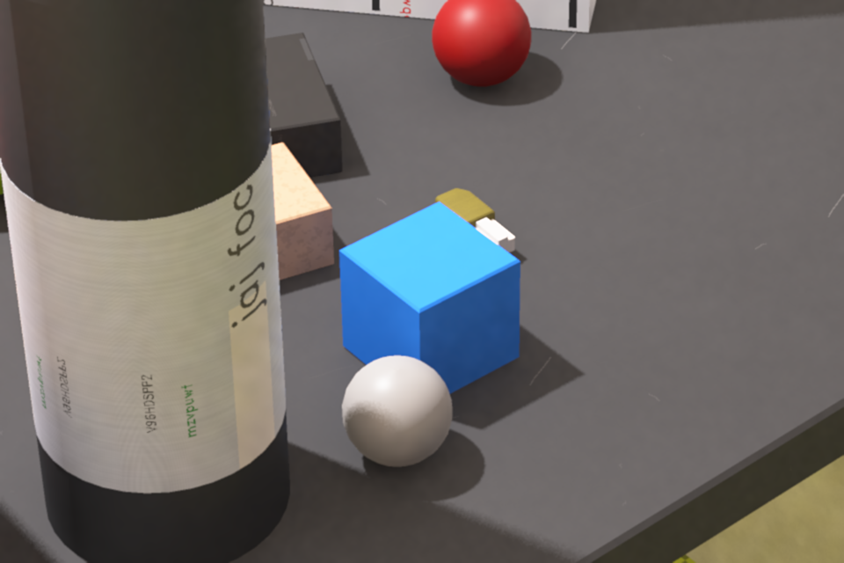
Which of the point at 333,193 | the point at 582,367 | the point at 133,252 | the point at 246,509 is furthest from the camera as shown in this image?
the point at 333,193

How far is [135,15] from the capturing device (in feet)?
2.658

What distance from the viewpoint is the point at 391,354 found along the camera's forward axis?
3.346 ft

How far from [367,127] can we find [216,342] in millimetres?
284

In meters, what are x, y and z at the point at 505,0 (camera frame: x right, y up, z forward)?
(0.036, 0.119, 1.166)

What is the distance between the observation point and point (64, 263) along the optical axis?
2.865 feet

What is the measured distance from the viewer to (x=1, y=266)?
3.579 ft

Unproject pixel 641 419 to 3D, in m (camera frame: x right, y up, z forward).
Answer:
(0.081, -0.051, 1.015)

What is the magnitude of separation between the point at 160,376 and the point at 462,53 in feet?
1.021

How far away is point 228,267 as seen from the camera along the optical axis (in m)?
0.883

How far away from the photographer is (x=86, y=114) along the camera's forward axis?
2.729ft

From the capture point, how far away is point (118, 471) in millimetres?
923

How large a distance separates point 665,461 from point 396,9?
0.314 metres

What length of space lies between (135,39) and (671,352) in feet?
1.010

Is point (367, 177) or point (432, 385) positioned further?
point (367, 177)

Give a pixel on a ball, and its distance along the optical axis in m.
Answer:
(396,411), 0.969 m

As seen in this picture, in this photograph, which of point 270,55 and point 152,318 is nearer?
point 152,318

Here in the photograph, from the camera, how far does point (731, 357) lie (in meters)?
1.042
